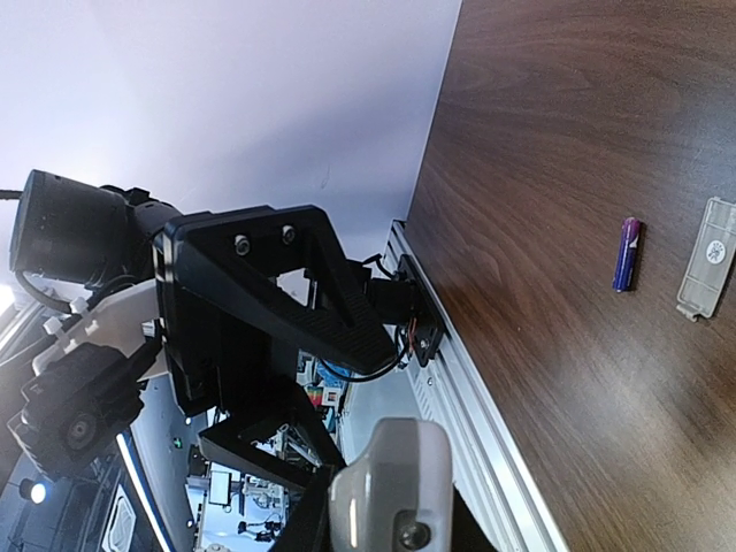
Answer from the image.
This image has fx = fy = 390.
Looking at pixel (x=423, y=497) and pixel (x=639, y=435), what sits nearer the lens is pixel (x=423, y=497).
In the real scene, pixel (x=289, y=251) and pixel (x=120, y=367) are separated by 8.2 cm, point to point.
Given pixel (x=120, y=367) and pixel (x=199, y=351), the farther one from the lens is pixel (x=199, y=351).
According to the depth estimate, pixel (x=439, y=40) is 53.3 cm from the camera.
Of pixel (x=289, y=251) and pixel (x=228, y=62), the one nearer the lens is pixel (x=289, y=251).
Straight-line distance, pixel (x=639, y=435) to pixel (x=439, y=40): 58.5 cm.
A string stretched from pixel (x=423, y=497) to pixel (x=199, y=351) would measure 12.7 cm.
